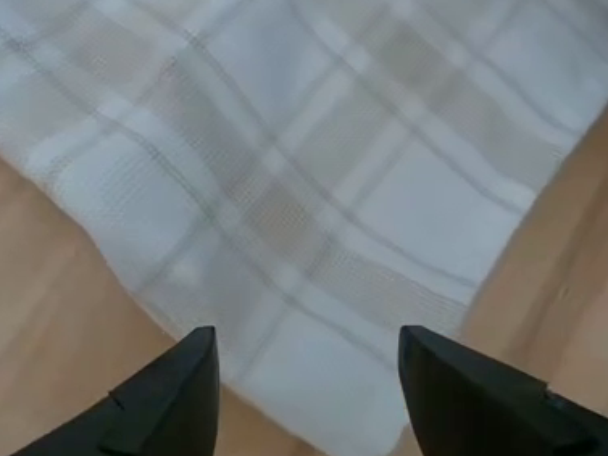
1. How much approach distance remains between the fingertips and the towel at pixel column 295, row 131? A rough figure will do.
81 millimetres
